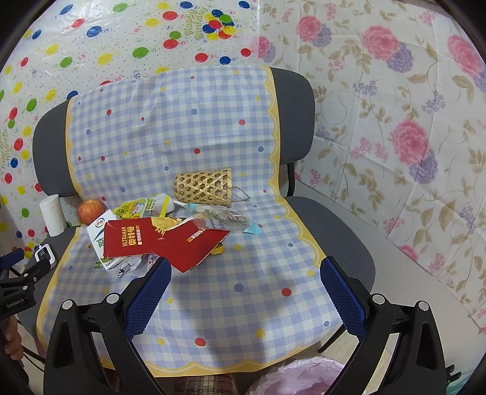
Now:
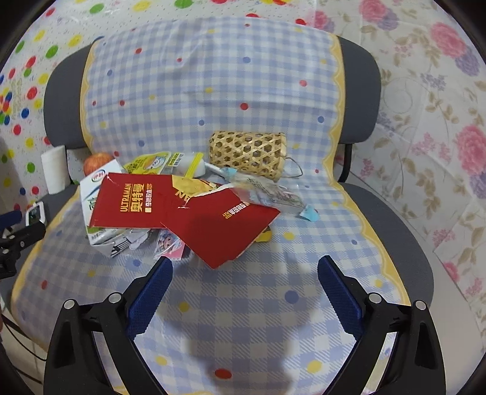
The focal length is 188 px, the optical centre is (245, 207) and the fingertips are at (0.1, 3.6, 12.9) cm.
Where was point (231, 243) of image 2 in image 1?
[193, 257]
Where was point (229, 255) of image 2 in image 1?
[192, 264]
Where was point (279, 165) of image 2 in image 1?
[228, 195]
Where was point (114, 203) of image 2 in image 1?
[117, 241]
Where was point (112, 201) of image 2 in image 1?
[115, 240]
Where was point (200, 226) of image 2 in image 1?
[173, 249]
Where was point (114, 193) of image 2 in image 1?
[115, 234]
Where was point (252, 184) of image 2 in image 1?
[207, 214]
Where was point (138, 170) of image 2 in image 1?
[126, 214]
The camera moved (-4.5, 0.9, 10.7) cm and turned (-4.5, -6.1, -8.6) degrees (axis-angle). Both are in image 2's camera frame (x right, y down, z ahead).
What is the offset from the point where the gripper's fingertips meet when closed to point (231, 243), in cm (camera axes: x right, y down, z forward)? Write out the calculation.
In image 1: (193, 257)
Lens distortion: too large to triangulate
Depth: about 17.3 cm
Right of the camera: about -1.3 cm
Down from the camera: about 3.5 cm
From the fingertips = (right, down, depth) - fingertips = (-1.3, 3.5, 17.3) - (0.1, 3.6, 12.9) = (-1.4, -0.1, 4.4) cm
If I closed now, would that point be between the fingertips? no
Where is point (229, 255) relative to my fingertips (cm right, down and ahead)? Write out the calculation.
In image 1: (192, 264)
Lens distortion: too large to triangulate
Depth: about 16.1 cm
Right of the camera: about -1.4 cm
Down from the camera: about 4.3 cm
From the fingertips = (right, down, depth) - fingertips = (-1.4, 4.3, 16.1) - (0.1, 3.6, 12.9) = (-1.5, 0.7, 3.2) cm
If I closed now, would that point be between the fingertips? no
